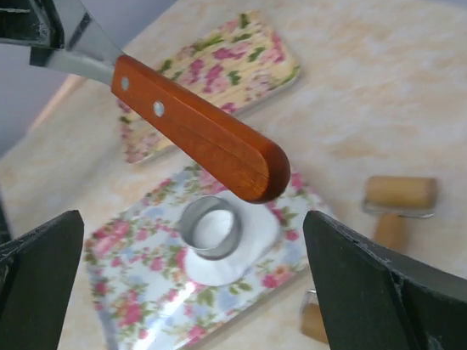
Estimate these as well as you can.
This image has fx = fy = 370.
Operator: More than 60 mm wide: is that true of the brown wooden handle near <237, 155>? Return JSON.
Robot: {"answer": false}
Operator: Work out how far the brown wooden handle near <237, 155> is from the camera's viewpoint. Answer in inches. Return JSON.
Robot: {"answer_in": 5.8}
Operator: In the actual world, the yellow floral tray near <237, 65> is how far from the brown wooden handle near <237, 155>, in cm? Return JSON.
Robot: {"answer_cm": 49.2}
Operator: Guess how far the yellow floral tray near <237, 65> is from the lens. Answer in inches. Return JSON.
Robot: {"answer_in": 23.9}
